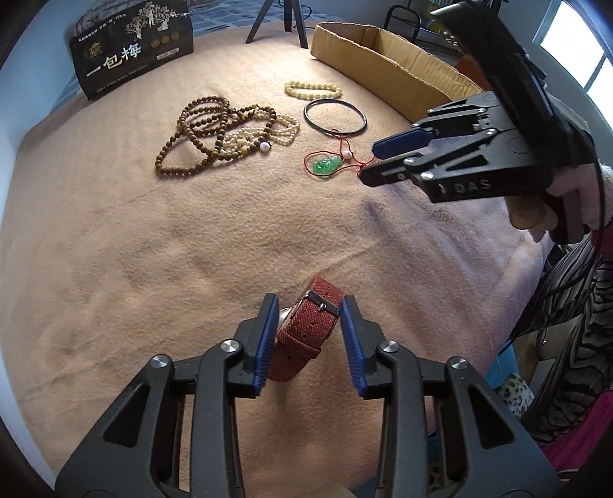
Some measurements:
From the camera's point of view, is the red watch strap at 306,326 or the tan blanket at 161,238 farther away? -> tan blanket
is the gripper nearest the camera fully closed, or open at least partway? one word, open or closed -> Open
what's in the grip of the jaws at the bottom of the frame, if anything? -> The gripper has a watch with a reddish-brown strap between its jaws.
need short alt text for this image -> Two handheld grippers over a cloth-covered table with jewelry
